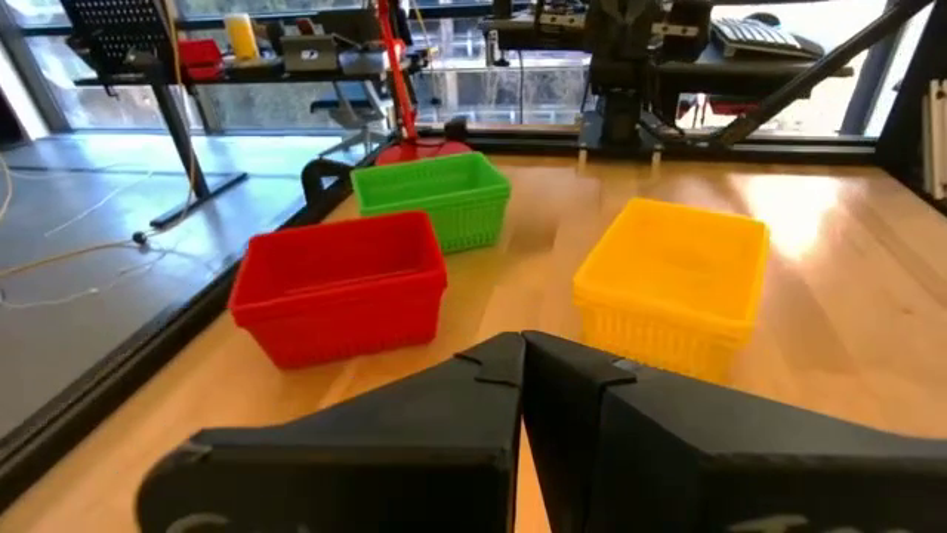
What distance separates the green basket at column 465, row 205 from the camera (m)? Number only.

0.49

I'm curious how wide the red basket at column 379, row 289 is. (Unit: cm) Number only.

15

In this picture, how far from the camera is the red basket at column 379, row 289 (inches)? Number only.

14

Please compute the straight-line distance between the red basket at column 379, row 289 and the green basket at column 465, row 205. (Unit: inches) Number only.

7

